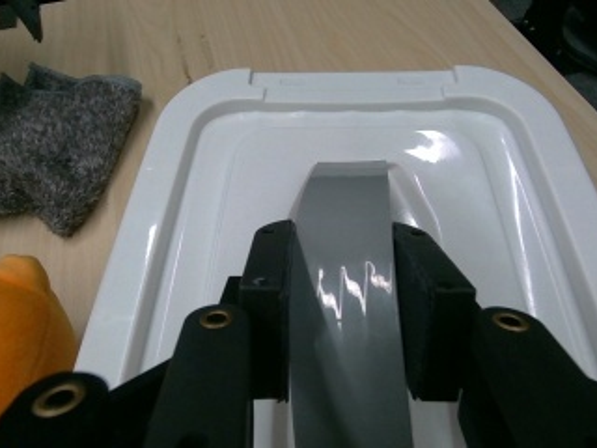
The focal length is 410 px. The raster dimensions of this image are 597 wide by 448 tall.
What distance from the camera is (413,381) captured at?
0.078 m

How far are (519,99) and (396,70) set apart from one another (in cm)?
22.7

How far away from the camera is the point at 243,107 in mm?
188

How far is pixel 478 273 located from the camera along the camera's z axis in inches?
5.66

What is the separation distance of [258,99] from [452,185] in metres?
0.094

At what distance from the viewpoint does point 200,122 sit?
0.183 meters

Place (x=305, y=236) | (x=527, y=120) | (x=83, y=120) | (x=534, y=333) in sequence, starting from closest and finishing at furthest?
(x=534, y=333) → (x=305, y=236) → (x=527, y=120) → (x=83, y=120)

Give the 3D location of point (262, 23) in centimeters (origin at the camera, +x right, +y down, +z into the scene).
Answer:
(-3.9, -21.4, 43.1)

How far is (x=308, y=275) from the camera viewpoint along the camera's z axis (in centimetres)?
8.7

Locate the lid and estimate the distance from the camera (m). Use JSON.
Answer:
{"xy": [500, 187], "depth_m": 0.168}

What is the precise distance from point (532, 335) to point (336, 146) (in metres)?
0.127

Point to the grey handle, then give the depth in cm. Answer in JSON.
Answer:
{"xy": [342, 215], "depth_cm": 9.7}

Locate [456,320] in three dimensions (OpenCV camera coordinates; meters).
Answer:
(0.028, 0.017, 0.071)

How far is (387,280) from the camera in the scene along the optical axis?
85 mm

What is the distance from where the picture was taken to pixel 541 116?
17.5cm

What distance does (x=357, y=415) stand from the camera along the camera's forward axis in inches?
2.91

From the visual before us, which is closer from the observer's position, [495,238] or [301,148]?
[495,238]

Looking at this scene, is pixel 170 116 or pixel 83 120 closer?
pixel 170 116

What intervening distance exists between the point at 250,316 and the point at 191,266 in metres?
0.087

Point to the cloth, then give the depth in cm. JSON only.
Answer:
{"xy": [23, 148], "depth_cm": 28.9}
